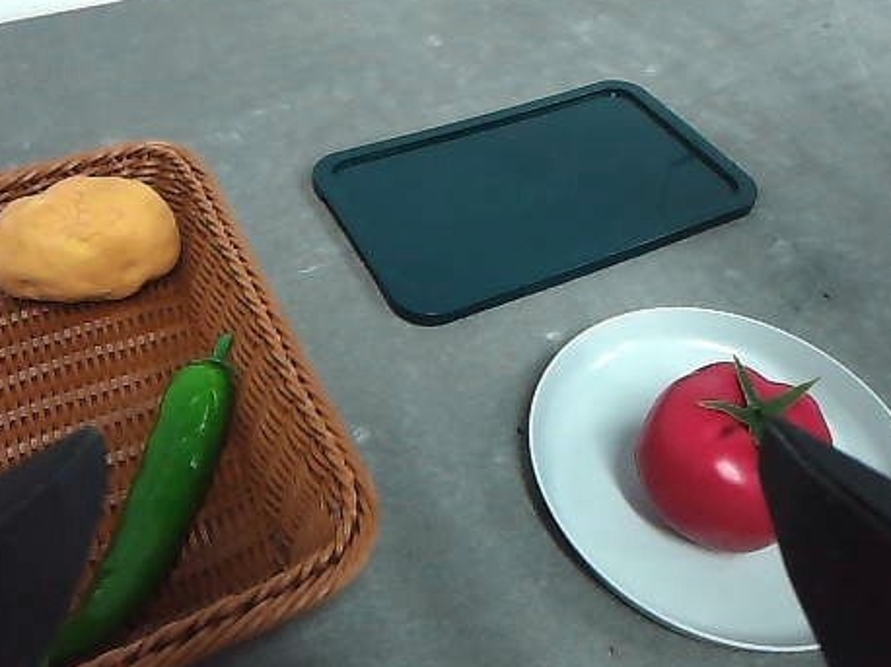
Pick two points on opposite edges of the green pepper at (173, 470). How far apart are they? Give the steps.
Real span ~ 14.7 cm
Opposite edges: (97, 643), (232, 338)
Span in the image = sqrt((232 - 97)**2 + (643 - 338)**2) = 334 px
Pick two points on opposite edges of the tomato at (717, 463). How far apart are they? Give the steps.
Real span ~ 7.8 cm
Opposite edges: (677, 533), (768, 379)
Span in the image = sqrt((768 - 677)**2 + (533 - 379)**2) = 179 px
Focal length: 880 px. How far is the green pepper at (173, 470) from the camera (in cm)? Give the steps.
Distance = focal length * real span / span in the image = 880 * 14.7 / 334 = 38.7 cm
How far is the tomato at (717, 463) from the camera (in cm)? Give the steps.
Distance = focal length * real span / span in the image = 880 * 7.8 / 179 = 38.3 cm
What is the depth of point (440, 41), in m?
0.73
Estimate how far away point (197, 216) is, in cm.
47.2
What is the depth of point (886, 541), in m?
0.09
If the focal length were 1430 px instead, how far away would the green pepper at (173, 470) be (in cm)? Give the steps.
Distance = focal length * real span / span in the image = 1430 * 14.7 / 334 = 62.9 cm
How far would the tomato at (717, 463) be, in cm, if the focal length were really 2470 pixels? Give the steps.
Distance = focal length * real span / span in the image = 2470 * 7.8 / 179 = 107.6 cm
